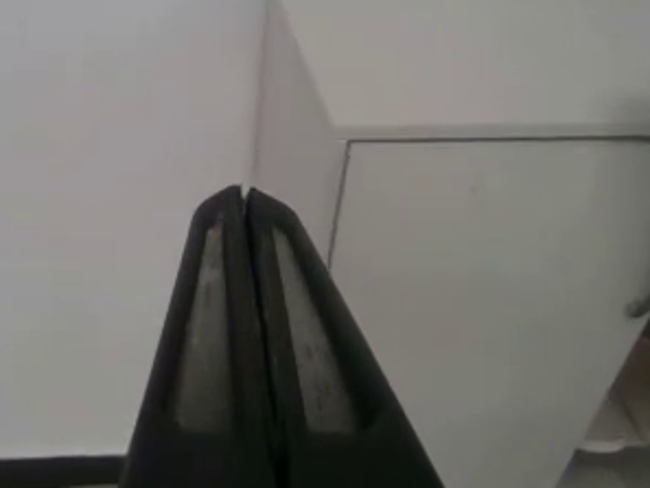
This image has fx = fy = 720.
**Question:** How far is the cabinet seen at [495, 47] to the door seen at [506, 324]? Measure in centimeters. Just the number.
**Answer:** 18.3

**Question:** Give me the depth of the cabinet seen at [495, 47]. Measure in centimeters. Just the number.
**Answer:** 49.4

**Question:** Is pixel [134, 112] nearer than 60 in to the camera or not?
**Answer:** Yes

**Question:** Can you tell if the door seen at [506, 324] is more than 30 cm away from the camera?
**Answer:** Yes

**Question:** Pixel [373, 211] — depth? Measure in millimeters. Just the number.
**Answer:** 421

